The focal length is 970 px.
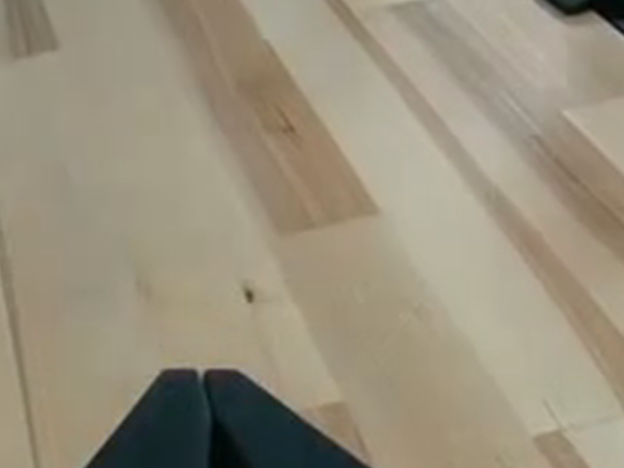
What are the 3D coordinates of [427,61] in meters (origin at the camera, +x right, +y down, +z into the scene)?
(0.048, -0.076, 0.450)

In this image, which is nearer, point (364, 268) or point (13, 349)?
point (13, 349)

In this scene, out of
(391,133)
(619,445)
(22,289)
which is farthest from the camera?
(391,133)

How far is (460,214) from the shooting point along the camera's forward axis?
14.53 inches

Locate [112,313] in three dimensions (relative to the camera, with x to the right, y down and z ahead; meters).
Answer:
(-0.068, 0.027, 0.324)

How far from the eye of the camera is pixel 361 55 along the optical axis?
45.5cm

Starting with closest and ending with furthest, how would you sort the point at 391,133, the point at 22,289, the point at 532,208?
the point at 22,289 → the point at 532,208 → the point at 391,133

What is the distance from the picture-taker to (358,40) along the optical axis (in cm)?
46.4

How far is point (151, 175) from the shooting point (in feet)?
1.254

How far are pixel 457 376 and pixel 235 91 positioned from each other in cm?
17.9

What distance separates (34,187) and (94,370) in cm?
10.3

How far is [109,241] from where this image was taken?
35.3 centimetres

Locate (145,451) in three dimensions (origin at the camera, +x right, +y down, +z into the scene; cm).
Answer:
(-1.4, 1.8, 8.1)

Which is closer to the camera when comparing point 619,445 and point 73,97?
point 619,445

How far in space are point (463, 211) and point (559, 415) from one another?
94mm

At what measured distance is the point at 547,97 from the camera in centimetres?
42.9

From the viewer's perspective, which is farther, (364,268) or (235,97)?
(235,97)

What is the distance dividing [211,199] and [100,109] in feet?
0.265

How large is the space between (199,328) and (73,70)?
0.588 ft

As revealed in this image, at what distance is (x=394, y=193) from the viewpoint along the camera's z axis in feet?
1.238

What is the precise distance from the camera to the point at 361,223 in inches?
14.35

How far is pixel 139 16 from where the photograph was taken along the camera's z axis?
48.2 cm

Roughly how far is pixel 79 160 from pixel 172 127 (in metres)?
0.043
